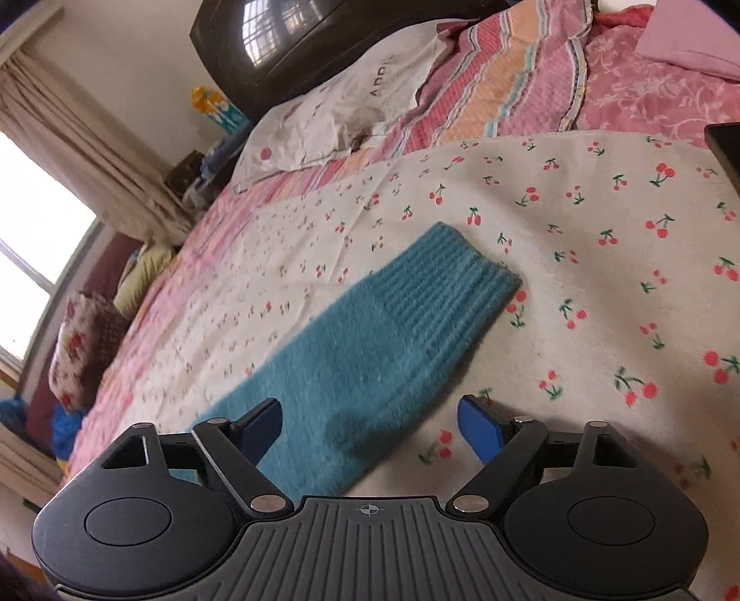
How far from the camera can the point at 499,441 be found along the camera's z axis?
0.092 meters

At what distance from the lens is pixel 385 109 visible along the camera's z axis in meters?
0.422

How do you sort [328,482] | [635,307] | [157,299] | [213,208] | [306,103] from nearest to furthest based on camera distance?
1. [635,307]
2. [328,482]
3. [306,103]
4. [157,299]
5. [213,208]

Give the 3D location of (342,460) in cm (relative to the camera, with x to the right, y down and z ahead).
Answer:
(-1.4, 7.1, 16.1)

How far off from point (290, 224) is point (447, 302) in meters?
0.332

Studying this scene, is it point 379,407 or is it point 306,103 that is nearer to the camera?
point 379,407

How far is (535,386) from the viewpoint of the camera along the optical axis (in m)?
0.135

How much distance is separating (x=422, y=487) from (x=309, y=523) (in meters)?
0.101

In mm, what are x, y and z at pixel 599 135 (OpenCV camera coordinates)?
(149, -118, 164)

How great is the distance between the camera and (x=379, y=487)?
14.8cm

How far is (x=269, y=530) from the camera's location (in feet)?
0.161

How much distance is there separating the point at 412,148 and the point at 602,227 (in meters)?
0.225

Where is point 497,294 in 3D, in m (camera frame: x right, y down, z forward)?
(0.064, -0.011, 0.165)

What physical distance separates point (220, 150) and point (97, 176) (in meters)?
1.035

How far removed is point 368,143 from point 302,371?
34.7cm

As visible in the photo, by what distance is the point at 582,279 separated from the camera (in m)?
0.134

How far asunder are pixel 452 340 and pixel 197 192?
1867mm

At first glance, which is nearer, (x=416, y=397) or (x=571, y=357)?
(x=571, y=357)

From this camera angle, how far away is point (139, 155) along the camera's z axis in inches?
64.69

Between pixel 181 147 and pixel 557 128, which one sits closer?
pixel 557 128

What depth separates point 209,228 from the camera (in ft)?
2.712

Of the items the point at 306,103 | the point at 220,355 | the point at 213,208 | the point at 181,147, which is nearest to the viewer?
the point at 220,355

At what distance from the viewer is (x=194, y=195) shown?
1.666 metres
